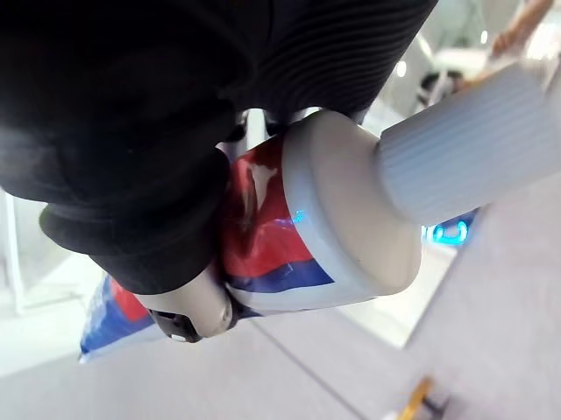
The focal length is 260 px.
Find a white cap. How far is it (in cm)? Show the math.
Pixel: (486, 142)
Endpoints: (445, 99), (492, 199)
Size in pixels = √((492 - 445)² + (199 - 99)²) = 110 px
True size ≈ 2.7 cm
Distance = focal length × true size / size in pixels = 260 × 2.7 / 110 = 6.4 cm
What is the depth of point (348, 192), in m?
0.068
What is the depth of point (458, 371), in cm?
46.3
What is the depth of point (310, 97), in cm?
7.1
